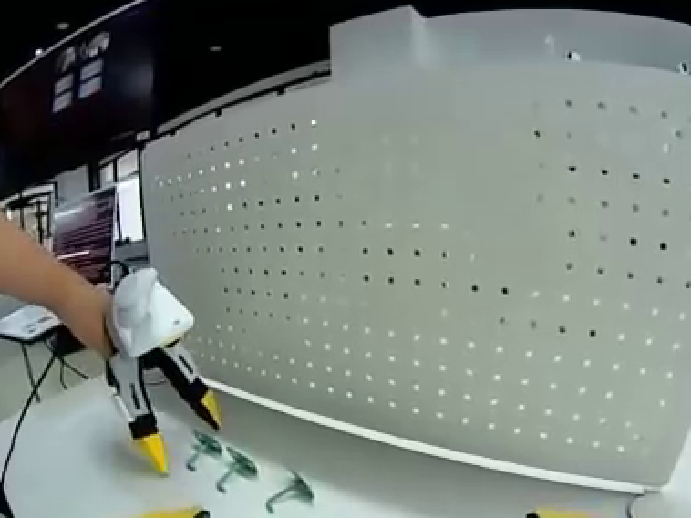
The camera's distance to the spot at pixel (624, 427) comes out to 246 mm.
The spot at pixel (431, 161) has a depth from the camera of 314 mm.
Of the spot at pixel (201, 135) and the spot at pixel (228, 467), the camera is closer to the spot at pixel (228, 467).
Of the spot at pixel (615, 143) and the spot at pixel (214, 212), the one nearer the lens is the spot at pixel (615, 143).
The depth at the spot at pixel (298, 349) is 426 mm.
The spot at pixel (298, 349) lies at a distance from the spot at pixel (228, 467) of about 154 mm.
